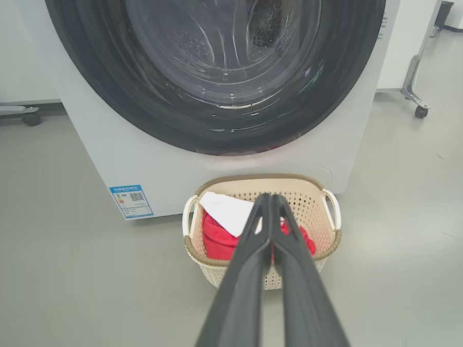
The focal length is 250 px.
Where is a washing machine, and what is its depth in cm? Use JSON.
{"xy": [213, 69], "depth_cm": 45.1}
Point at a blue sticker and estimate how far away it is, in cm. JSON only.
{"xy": [129, 195], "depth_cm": 55.2}
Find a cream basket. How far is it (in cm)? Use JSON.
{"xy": [302, 190], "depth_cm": 56.1}
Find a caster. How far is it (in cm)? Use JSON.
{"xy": [422, 111], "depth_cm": 109.0}
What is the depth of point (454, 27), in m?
2.713
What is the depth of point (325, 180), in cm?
62.8
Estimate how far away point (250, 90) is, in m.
0.475
